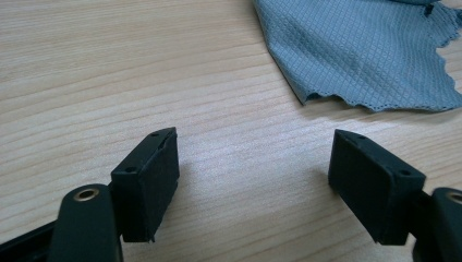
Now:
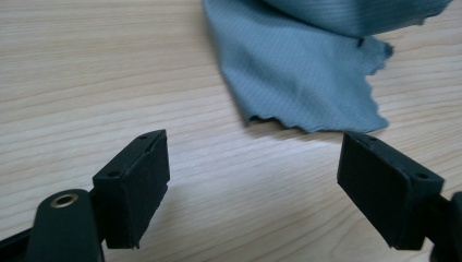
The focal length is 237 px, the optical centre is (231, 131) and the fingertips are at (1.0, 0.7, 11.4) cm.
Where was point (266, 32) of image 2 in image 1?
[318, 4]
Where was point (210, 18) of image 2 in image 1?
out of view
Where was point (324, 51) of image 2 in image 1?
[385, 22]
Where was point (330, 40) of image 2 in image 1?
[391, 9]
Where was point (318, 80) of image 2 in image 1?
[382, 53]
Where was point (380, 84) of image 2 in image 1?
[455, 57]
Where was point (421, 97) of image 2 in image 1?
out of view
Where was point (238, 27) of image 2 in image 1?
[287, 1]
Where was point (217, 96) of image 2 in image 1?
[267, 75]
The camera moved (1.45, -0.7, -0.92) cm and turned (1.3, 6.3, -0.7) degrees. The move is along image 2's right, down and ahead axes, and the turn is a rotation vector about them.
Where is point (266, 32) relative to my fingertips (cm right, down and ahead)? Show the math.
In image 1: (318, 4)
Lens distortion: small
Without the rotation = (318, 4) rotated by (-1.3, -6.3, 0.7) degrees = (290, 16)
Disparity in x = 290 - 266 = 24 px
Pixels from centre = 290 - 231 = 59 px
Depth = (focal length * move right - pixels from centre * move ahead) / disparity = (237 * 1.45 - 59 * (-0.92)) / 24 = (343.65 - (-54.28)) / 24 = 397.93 / 24 = 16.6 cm
Right of the camera = (x - centre x) * depth / focal length = (266 - 231) * 16.6 / 237 = 2.5 cm
Down from the camera = (y - centre y) * depth / focal length = (32 - 131) * 16.6 / 237 = -6.9 cm
Offset = (right, down, depth) - fingertips = (2.5, -6.9, 16.6) - (1.0, 0.7, 11.4) = (1.5, -7.6, 5.2) cm
Between the fingers? no
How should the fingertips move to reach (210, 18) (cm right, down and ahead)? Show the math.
In image 1: out of view, so can't triangulate
Depth ~ 15.8 cm
Right of the camera = (x - centre x) * depth / focal length = (210 - 231) * 15.8 / 237 = -1.4 cm
Down from the camera = (y - centre y) * depth / focal length = (18 - 131) * 15.8 / 237 = -7.5 cm
Offset = (right, down, depth) - fingertips = (-1.4, -7.5, 15.8) - (1.0, 0.7, 11.4) = (-2.4, -8.2, 4.4) cm
Between the fingers? no
